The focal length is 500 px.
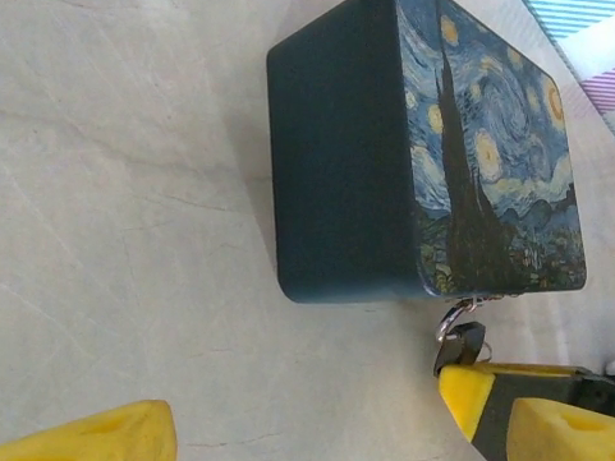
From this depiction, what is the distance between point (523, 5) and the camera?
0.51 metres

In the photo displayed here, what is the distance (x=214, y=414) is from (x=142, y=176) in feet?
0.30

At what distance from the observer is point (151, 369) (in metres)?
0.17

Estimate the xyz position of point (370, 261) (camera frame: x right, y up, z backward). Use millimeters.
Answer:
(23, -11, -180)

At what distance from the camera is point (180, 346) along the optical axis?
7.26 inches

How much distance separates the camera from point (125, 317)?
0.566 ft

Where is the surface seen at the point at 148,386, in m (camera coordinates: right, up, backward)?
(-0.054, -0.053, -0.174)

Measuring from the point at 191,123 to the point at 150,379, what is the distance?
0.10 meters

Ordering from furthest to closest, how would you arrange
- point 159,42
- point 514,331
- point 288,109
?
point 514,331 > point 288,109 > point 159,42

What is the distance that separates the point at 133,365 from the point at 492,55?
0.21 meters

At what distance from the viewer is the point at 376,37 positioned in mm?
187

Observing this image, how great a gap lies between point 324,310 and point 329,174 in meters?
0.07

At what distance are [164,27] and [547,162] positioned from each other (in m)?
0.20

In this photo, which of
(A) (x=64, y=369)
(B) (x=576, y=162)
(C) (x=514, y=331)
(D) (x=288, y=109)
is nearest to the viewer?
(A) (x=64, y=369)

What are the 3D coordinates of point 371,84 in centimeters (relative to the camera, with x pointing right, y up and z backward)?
(2.4, 5.4, -18.6)

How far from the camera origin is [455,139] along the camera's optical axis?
19.6cm

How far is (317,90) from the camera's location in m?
0.21

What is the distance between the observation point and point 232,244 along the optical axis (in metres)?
0.21

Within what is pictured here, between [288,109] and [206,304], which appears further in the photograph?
[288,109]

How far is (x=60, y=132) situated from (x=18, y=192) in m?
0.03

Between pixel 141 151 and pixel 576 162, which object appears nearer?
pixel 141 151

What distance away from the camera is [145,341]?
175mm
